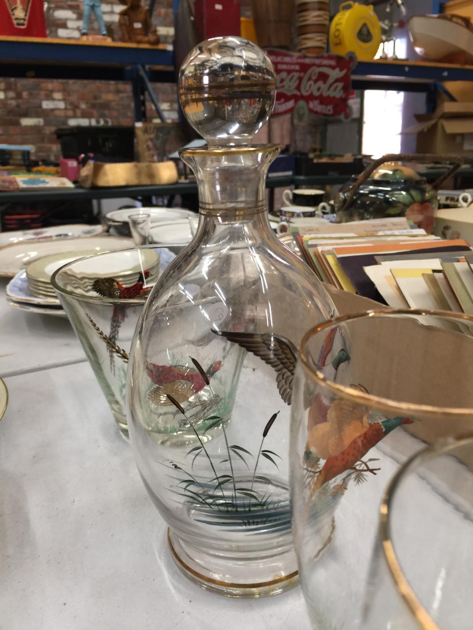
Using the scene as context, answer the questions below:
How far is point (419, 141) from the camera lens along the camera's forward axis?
237cm

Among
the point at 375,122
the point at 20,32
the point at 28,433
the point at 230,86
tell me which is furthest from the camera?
the point at 375,122

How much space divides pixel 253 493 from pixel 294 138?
2144mm

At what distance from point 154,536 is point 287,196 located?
1002 mm

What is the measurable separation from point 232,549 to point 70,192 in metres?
1.53

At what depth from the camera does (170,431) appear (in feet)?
0.77

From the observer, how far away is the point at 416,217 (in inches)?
28.3

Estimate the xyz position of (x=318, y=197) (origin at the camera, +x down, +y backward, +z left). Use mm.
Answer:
(-258, -1137, -180)

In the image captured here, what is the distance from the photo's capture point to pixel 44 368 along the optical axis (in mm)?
476

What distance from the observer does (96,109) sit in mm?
3197

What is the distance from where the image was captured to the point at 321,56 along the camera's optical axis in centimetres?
191

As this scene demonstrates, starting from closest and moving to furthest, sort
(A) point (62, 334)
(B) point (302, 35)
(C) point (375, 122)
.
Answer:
(A) point (62, 334) < (B) point (302, 35) < (C) point (375, 122)

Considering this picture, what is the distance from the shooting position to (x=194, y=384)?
0.24 m

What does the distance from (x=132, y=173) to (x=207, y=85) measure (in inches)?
58.4

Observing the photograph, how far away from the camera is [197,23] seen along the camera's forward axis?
5.79ft

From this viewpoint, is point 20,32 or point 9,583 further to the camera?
point 20,32

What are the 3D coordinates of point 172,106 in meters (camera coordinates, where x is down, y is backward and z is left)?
(-1.28, -3.21, 0.40)

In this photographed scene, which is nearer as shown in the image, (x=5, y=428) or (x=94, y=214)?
(x=5, y=428)

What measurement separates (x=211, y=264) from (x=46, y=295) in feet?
1.23

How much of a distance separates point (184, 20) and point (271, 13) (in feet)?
1.26

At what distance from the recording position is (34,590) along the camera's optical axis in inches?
9.5

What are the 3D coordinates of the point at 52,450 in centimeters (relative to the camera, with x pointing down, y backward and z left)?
(9, -35, 12)

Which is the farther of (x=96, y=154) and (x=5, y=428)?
(x=96, y=154)
